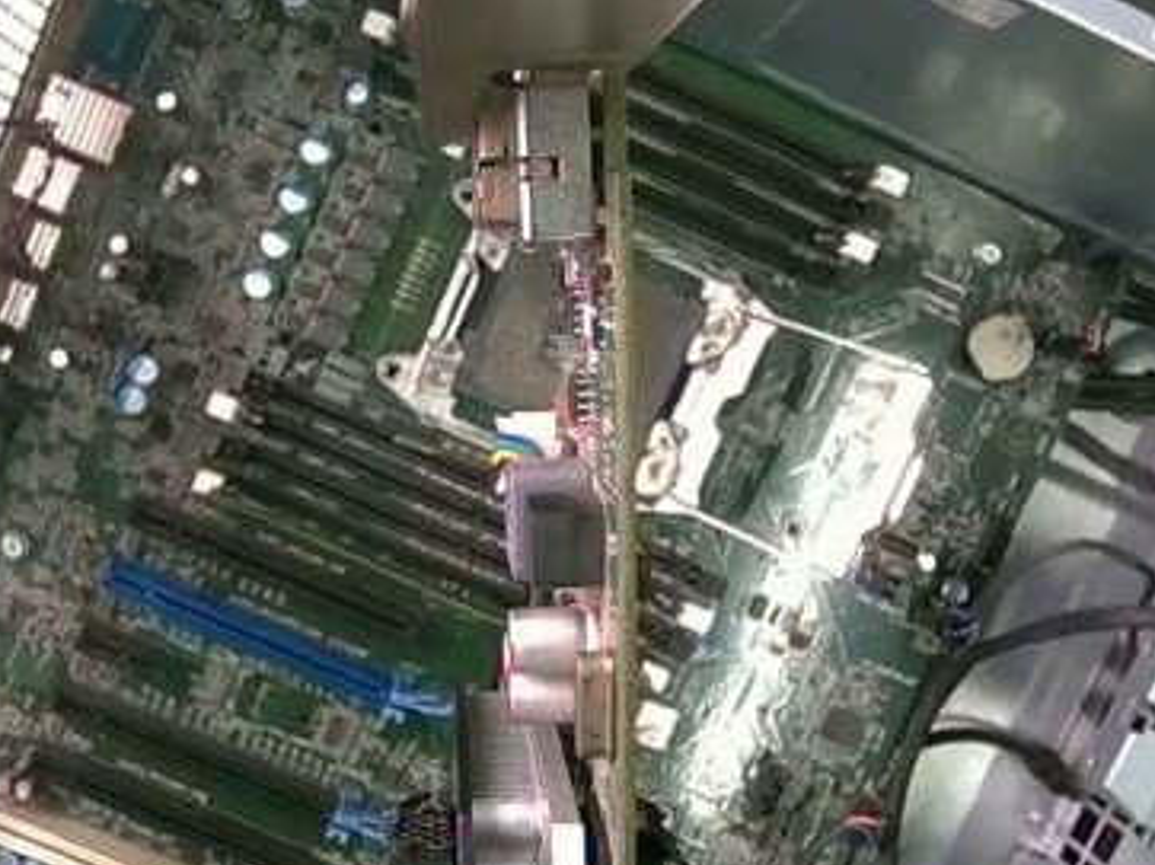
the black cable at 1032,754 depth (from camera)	15.4 inches
